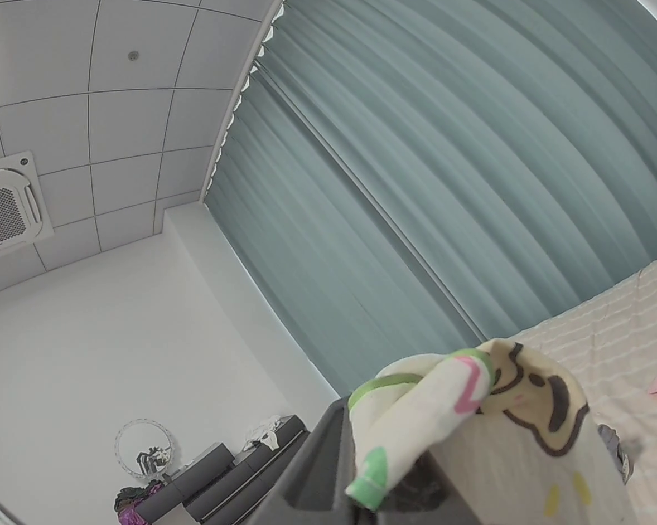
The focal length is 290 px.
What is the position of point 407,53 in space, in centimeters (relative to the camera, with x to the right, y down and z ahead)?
(39.1, -108.4, 124.3)

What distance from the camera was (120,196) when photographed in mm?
2268

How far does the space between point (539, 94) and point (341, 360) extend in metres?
2.321

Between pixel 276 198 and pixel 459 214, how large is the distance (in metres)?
1.445

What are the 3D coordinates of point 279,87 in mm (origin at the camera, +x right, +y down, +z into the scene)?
(-378, -1263, 1882)

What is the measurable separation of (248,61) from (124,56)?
0.943 m

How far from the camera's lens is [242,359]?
264.8 cm

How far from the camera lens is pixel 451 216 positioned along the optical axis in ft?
4.650

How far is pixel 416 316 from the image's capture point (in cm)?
177.7

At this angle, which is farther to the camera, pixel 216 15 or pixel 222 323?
pixel 222 323

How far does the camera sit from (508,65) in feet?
3.182

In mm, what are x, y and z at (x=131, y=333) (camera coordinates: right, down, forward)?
(-1847, 666, 2407)

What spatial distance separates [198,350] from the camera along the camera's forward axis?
2.600 metres

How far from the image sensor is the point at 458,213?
4.539 ft

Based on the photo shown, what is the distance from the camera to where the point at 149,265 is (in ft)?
9.230

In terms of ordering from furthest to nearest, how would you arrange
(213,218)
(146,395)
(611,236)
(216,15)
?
(213,218) → (146,395) → (216,15) → (611,236)

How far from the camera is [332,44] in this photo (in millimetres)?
1498

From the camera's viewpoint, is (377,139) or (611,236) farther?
(377,139)

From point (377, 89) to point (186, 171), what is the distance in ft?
6.704

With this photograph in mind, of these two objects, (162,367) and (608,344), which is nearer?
(608,344)

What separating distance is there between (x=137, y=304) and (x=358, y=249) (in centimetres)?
223.2

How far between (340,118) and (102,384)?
2.839 meters

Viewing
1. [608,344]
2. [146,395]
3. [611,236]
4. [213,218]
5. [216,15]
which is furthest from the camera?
[213,218]
